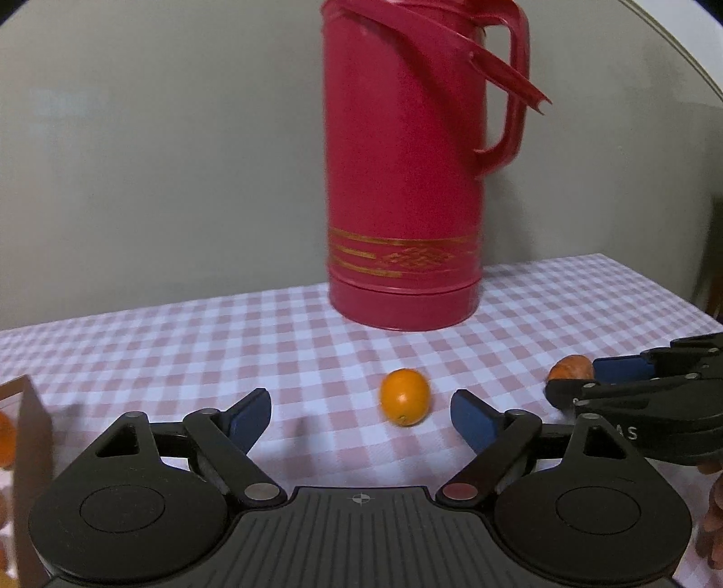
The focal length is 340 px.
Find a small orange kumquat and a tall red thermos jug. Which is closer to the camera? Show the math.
Small orange kumquat: at (404, 395), depth ≈ 17.8 cm
Tall red thermos jug: at (407, 172), depth ≈ 22.8 cm
Comparison: 17.8 < 22.8
Answer: small orange kumquat
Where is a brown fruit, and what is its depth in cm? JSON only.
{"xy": [570, 367], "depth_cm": 18.8}
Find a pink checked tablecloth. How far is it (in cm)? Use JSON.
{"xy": [180, 352], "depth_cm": 25.2}
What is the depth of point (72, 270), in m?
0.316
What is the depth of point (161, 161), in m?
0.299
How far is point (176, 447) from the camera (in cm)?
8.4
